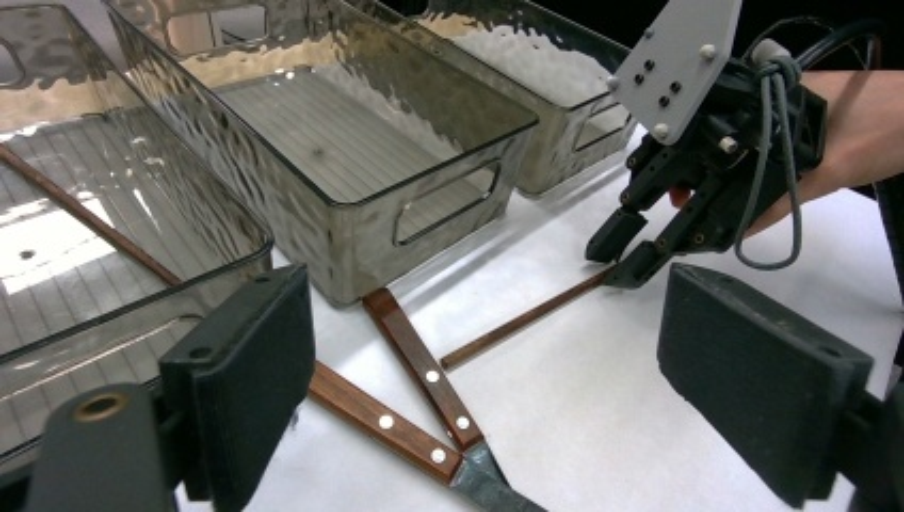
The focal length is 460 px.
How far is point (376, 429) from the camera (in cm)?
20.3
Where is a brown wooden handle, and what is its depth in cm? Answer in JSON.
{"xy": [391, 318], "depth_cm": 24.5}
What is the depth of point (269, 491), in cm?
18.7
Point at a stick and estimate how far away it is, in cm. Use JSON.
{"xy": [35, 178], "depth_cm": 27.6}
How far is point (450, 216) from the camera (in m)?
0.277
